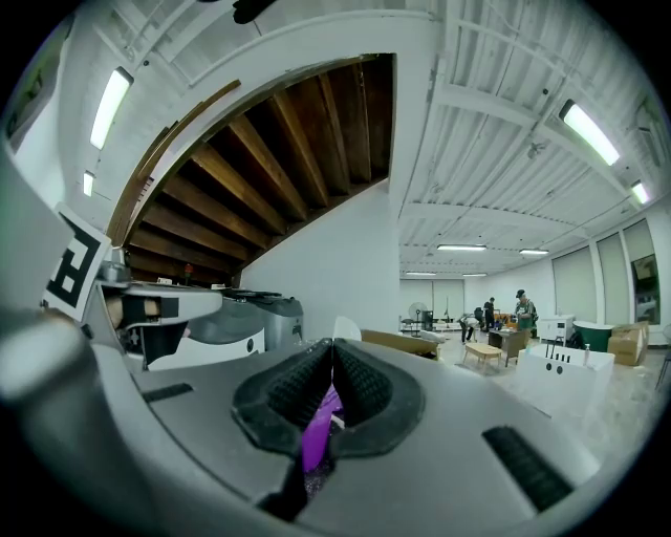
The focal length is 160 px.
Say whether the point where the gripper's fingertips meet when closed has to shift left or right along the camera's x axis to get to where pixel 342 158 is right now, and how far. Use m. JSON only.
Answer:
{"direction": "right", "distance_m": 0.069}

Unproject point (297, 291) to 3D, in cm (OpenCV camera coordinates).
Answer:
(-39.4, 29.5, 160.8)

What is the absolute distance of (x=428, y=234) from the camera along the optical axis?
10.096 feet

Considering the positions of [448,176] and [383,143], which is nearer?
[383,143]

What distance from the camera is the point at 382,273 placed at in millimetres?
1579

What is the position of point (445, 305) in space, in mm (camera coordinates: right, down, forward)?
(3353, 1312, 4172)

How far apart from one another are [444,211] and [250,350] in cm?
288.2

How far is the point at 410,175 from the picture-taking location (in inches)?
55.86

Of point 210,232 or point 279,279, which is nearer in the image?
point 210,232

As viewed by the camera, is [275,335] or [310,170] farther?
[310,170]

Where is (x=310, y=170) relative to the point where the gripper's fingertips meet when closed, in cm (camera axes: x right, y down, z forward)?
(-18.3, -78.0, 102.9)

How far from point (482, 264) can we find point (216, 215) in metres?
5.637

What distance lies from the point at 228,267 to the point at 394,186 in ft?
6.935

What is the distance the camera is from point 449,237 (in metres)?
3.050

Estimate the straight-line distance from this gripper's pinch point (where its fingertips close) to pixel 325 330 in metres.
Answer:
1.570

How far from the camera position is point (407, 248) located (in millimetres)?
3598

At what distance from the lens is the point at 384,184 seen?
1673 millimetres

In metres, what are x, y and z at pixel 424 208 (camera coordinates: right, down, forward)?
(1.396, -0.856, 2.220)

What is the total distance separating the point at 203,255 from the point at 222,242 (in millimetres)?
267

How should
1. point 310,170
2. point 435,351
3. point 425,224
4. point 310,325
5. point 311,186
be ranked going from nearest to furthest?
point 435,351 < point 310,170 < point 311,186 < point 310,325 < point 425,224

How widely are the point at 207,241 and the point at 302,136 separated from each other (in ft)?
3.779

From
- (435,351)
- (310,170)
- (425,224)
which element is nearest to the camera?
(435,351)

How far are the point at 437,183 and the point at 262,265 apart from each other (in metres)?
2.417

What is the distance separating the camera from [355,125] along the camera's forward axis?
3.228 feet

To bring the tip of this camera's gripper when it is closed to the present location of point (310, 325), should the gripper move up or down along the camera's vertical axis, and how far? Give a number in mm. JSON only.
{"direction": "down", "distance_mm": 595}

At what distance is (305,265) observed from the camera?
1.631 metres

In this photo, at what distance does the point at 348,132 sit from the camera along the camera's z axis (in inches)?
41.64
